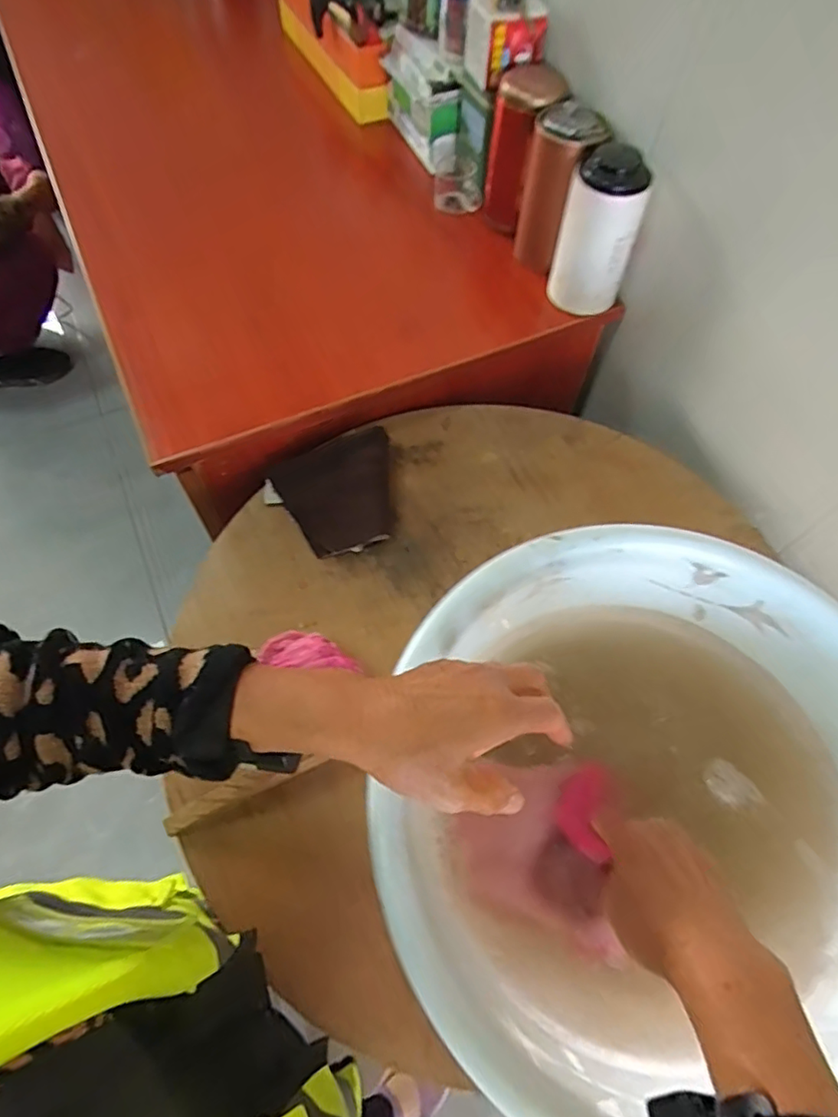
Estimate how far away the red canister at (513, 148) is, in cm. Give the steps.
Edges: (552, 66), (489, 224)
Physical span ≈ 21.8 cm
Apparent span = √((552 − 489)² + (224 − 66)²) = 170 px
Focal length ≈ 590 px
Distance = focal length × physical span ÷ apparent span = 590 × 21.8 ÷ 170 = 75.7 cm
